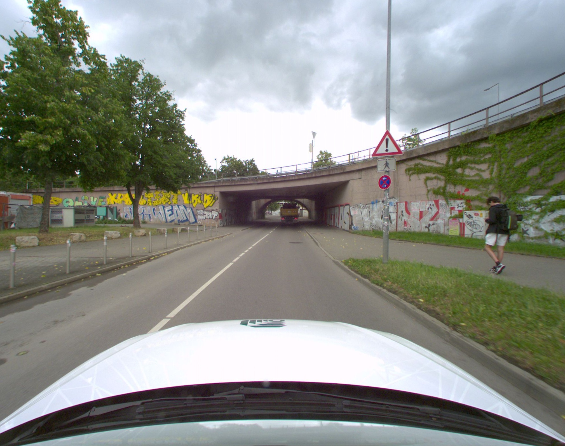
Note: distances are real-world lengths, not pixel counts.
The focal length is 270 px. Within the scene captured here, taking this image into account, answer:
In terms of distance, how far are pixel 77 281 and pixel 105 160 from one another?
33.5ft

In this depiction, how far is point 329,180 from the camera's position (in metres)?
25.6

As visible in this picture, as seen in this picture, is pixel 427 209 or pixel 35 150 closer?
pixel 35 150

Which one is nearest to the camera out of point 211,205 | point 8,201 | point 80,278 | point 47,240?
point 80,278

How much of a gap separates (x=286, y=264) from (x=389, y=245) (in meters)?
6.39

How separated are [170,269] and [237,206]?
3730 cm

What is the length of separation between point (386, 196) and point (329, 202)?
16075 millimetres

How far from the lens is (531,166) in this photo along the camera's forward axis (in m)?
12.8

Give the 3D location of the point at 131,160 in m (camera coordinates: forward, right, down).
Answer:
(17.39, -10.26, -4.16)

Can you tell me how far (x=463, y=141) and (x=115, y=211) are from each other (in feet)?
128

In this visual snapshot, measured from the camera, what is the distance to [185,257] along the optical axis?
10.4m

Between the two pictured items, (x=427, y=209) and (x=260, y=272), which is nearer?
(x=260, y=272)

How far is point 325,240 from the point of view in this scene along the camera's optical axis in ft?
52.0

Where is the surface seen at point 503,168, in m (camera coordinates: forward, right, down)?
(13.94, 10.47, -2.59)

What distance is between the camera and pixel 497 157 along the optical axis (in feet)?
46.5

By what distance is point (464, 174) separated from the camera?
15808 millimetres

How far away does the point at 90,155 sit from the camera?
1221 cm

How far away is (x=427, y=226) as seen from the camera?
18041 millimetres

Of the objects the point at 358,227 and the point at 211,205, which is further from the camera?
the point at 211,205

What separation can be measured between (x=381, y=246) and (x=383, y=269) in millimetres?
6008

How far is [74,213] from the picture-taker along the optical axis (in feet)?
67.2

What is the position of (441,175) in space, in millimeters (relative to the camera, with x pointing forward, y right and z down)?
(17161, 9436, -2808)

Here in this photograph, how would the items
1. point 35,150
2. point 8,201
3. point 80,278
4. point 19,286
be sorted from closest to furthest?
point 19,286 → point 80,278 → point 35,150 → point 8,201
